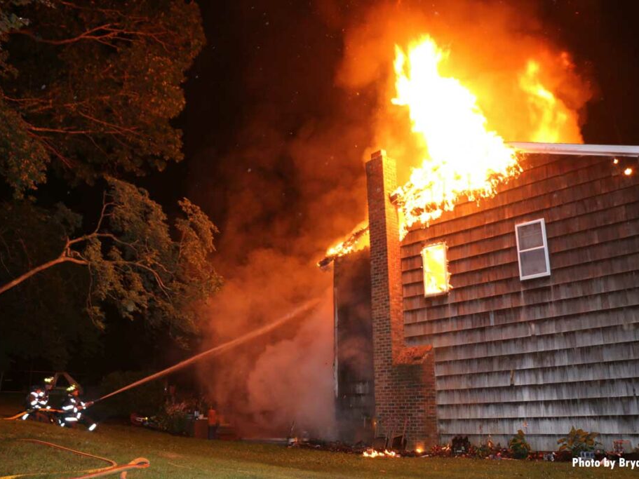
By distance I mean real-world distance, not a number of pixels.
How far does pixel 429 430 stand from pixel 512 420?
180 cm

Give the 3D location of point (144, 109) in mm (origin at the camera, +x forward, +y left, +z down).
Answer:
(12085, 3960, -2948)

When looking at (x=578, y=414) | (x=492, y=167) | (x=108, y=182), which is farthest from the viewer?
(x=108, y=182)

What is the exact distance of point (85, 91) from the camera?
11.6 meters

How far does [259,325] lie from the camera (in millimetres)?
21476

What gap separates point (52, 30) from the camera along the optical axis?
11456 mm

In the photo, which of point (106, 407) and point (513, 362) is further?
point (106, 407)

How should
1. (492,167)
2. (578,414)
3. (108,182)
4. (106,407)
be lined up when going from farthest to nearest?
(106,407) → (108,182) → (492,167) → (578,414)

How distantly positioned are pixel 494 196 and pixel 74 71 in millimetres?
9280

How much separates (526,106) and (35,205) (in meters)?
20.9

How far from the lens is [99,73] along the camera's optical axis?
11562 millimetres

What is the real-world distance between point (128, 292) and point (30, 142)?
5092mm

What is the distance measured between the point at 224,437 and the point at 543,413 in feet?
34.5

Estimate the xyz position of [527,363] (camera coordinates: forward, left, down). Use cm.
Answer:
(974, -385, 230)

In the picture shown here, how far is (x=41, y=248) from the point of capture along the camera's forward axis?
2009 cm

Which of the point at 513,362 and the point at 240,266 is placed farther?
the point at 240,266

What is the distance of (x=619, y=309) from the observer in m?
8.72

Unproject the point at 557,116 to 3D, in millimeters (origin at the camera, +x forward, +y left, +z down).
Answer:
(19324, -8736, -4533)

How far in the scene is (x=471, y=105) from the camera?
39.5 ft

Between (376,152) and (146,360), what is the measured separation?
27.8 metres

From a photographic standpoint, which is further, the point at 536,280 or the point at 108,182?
the point at 108,182

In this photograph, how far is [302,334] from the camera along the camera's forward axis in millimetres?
16670

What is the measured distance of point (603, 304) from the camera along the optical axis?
29.2 feet
